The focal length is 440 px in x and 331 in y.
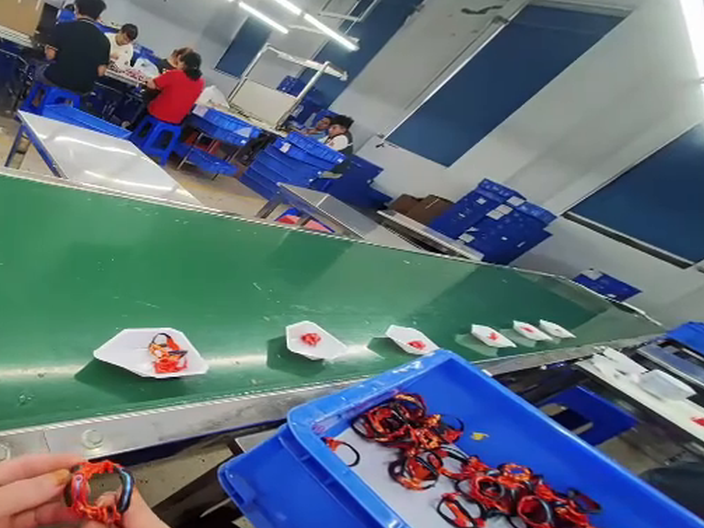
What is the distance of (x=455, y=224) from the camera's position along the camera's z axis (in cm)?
829.7

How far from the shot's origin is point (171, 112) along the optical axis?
3594mm

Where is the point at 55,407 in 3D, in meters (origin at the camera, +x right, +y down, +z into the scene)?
(-0.235, 0.165, 0.307)

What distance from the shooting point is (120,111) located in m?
4.289

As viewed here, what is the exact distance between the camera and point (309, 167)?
494.4 centimetres

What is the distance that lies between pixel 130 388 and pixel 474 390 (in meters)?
0.459

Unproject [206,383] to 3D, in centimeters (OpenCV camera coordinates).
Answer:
(-15.3, 18.0, 48.2)

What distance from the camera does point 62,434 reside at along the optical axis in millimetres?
287

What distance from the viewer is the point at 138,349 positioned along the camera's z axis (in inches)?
16.77

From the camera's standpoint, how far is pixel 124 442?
0.327 m

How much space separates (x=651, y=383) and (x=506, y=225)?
674.4 cm

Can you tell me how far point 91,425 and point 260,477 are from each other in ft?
0.490

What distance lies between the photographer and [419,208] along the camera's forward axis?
8.336m

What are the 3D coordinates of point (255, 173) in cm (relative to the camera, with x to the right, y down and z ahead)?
(-99.3, -132.6, 493.1)

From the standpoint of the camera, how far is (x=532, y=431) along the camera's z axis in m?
0.680
